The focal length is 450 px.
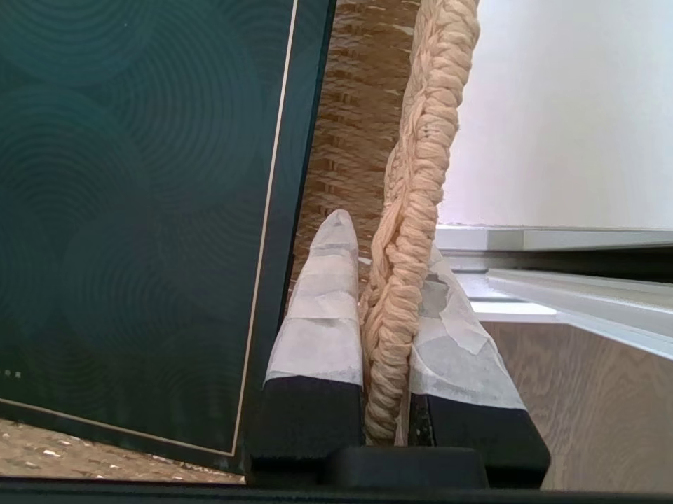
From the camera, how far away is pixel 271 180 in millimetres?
181

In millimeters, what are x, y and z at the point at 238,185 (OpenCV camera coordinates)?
(-40, -27, 183)

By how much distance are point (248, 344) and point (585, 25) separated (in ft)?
0.71

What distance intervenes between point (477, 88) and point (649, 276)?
0.19 meters

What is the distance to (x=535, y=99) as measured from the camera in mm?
217

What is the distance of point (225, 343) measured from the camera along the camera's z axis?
0.19 metres

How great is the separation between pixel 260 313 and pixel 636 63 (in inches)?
8.28

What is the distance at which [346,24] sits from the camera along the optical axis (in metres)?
0.17

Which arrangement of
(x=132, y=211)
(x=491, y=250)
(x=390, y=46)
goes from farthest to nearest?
(x=491, y=250) > (x=132, y=211) > (x=390, y=46)

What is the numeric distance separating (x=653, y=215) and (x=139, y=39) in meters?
0.24

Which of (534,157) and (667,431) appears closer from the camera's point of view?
(534,157)

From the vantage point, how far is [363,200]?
0.566ft

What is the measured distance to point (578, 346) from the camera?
74.1 cm

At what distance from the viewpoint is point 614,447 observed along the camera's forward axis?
0.74 m

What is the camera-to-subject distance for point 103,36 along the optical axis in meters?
0.18

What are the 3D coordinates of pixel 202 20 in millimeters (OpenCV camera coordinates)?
(-52, -91, 175)

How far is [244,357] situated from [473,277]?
54.3 cm

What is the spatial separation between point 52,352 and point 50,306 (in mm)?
22

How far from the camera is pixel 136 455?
0.20 meters

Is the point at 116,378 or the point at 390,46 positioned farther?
the point at 116,378

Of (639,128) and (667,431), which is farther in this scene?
(667,431)

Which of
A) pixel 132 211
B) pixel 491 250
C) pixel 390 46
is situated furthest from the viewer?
pixel 491 250

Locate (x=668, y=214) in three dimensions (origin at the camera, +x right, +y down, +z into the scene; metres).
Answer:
(0.155, -0.018, 0.211)
